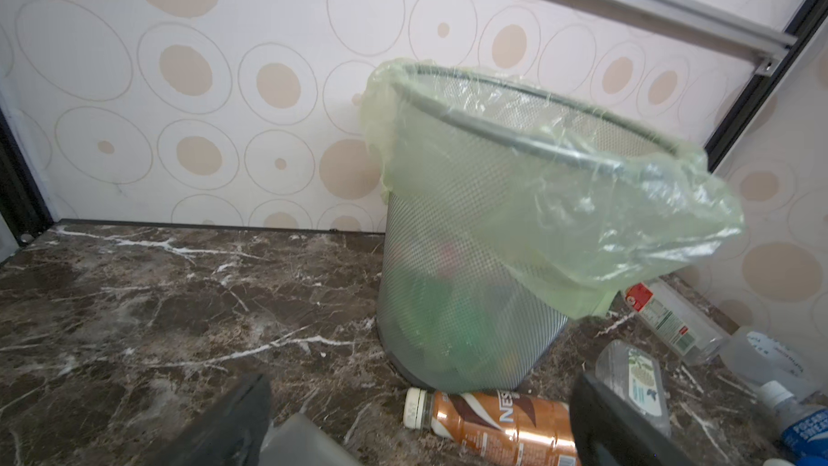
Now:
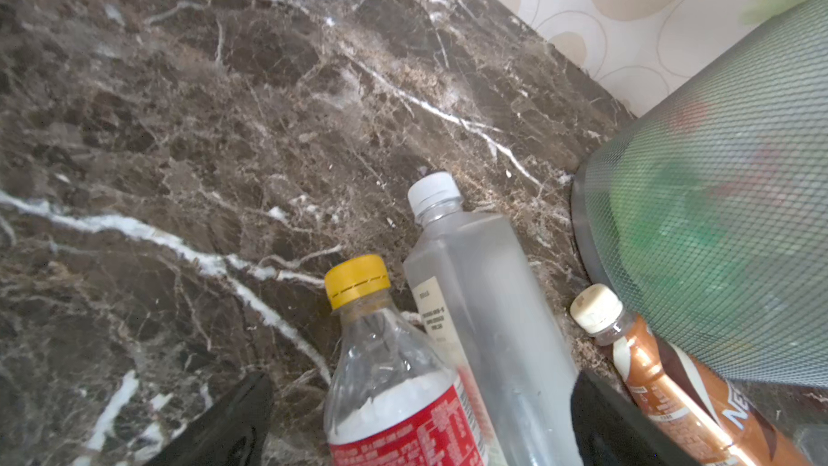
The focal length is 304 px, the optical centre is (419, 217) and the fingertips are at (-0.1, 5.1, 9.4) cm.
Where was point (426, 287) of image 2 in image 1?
out of view
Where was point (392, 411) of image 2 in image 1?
out of view
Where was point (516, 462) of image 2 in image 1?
out of view
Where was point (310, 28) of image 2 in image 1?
[111, 369]
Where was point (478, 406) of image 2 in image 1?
out of view
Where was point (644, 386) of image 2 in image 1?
[462, 439]
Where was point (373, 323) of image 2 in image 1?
out of view
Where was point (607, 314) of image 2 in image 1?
[417, 409]
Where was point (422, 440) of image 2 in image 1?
out of view
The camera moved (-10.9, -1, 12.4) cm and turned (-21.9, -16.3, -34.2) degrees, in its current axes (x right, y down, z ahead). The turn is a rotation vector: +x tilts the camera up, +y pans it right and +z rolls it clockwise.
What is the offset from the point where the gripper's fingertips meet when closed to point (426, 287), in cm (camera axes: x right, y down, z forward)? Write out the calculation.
Same point in image 1: out of view, so can't triangulate
Estimated depth ~ 15.8 cm
Right of the camera ~ 0.4 cm
Down from the camera ~ 3.4 cm
From the fingertips = (right, down, depth) - fingertips = (0.4, 3.4, 15.8) - (-0.1, 5.1, 9.4) = (0.5, -1.7, 6.4) cm
Between the fingers? no
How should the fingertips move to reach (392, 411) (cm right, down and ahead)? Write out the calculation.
Same point in image 1: out of view, so can't triangulate
Estimated depth ~ 11.1 cm
Right of the camera ~ -1.0 cm
Down from the camera ~ 6.6 cm
From the fingertips = (right, down, depth) - fingertips = (-1.0, 6.6, 11.1) - (-0.1, 5.1, 9.4) = (-0.9, 1.5, 1.7) cm
Between the fingers? no
